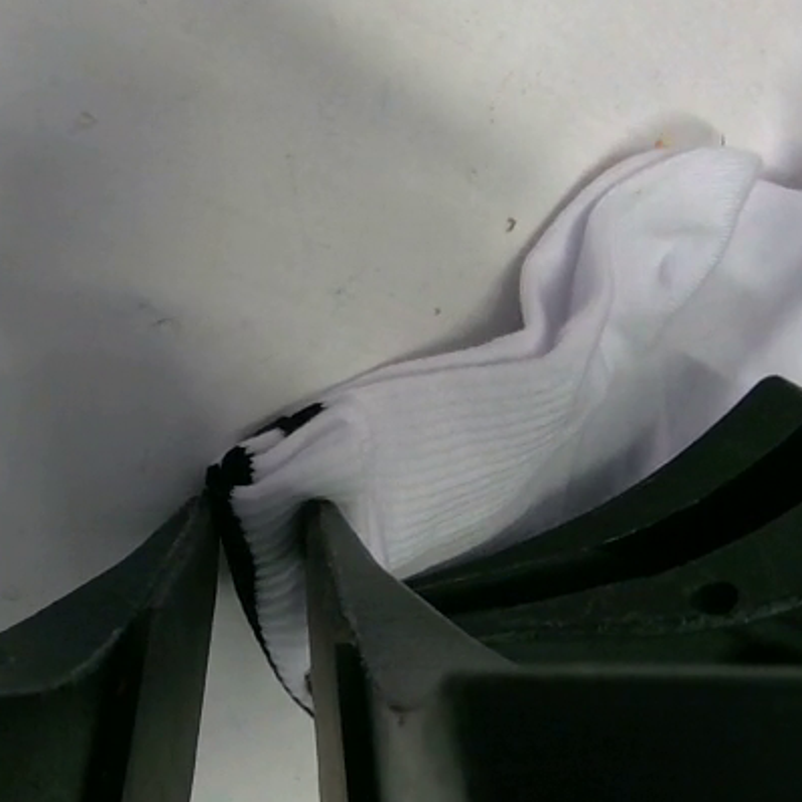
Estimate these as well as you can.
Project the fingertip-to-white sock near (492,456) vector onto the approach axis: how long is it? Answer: roughly 1.0 inches
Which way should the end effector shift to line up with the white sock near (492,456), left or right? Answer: right
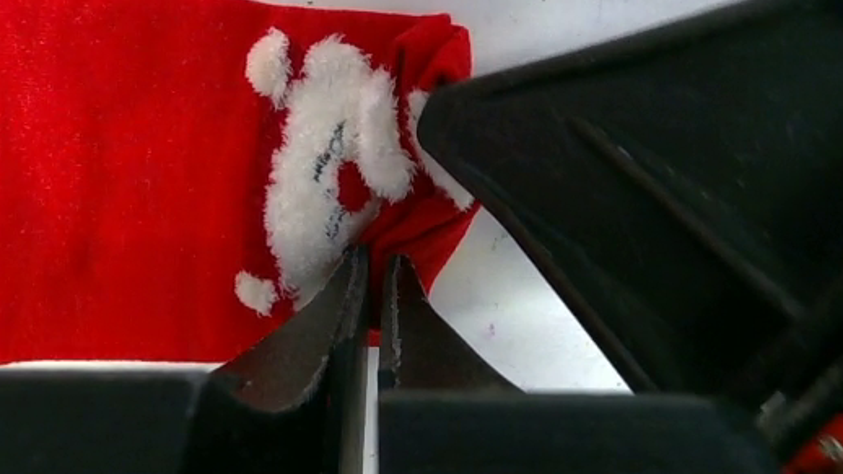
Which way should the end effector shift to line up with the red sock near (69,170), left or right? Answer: left
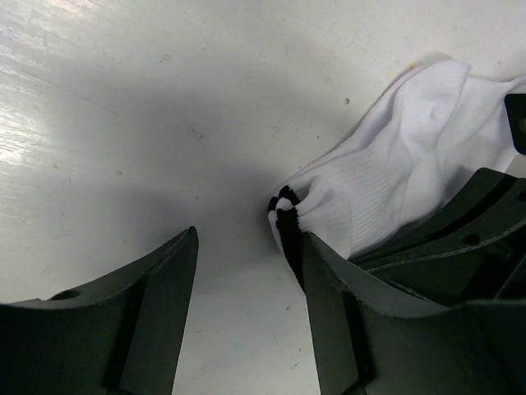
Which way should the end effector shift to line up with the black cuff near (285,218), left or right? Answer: right
